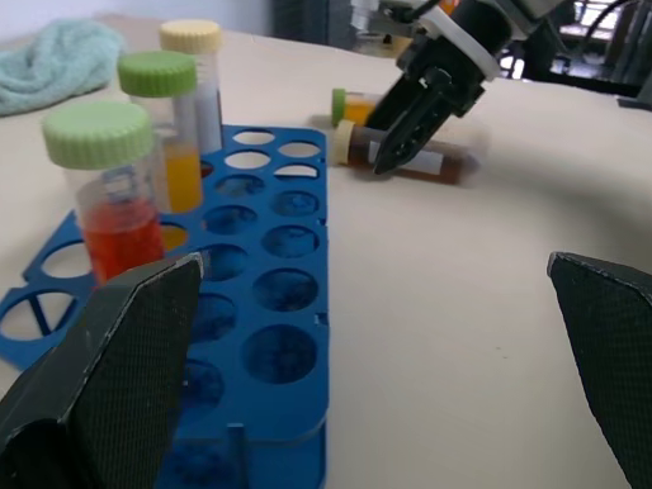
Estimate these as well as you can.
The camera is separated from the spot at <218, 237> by 23.8 cm.
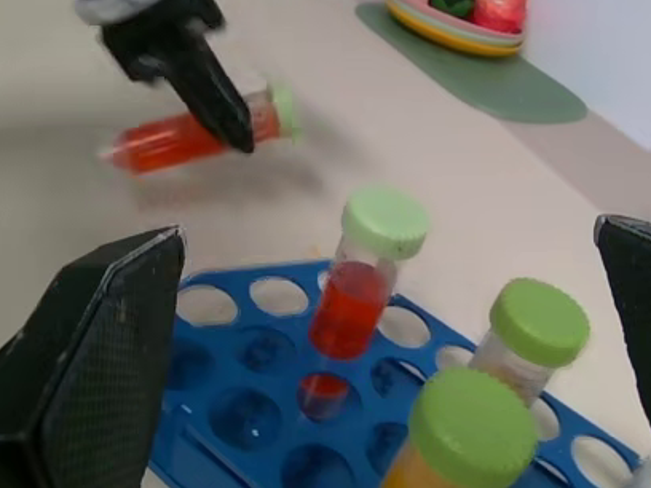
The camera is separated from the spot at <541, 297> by 23.1 cm.
